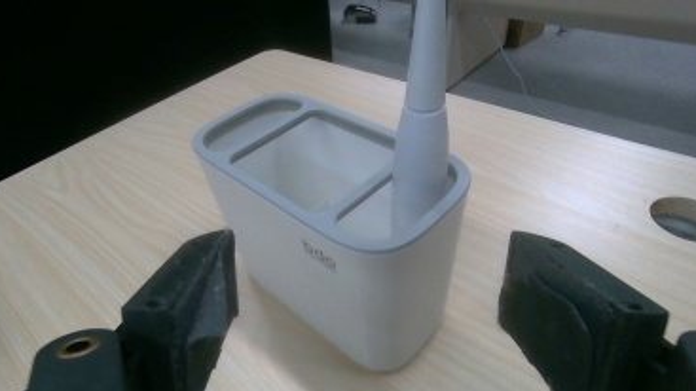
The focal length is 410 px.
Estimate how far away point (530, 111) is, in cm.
163.1
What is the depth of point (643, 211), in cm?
31.0
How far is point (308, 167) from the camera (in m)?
0.281
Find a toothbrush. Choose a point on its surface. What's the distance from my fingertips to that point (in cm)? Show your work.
Where the fingertips would meet: pixel (363, 251), depth ~ 11.2 cm
Toothbrush: pixel (421, 135), depth ~ 16.1 cm
Ahead = object depth - fingertip depth = 16.1 - 11.2 = 4.9 cm
Right of the fingertips ~ 2.7 cm
Down from the fingertips ~ -4.2 cm
Straight-line distance = sqrt(ahead**2 + right**2 + down**2) = sqrt(4.9**2 + 2.7**2 + (-4.2)**2) = 7.0 cm
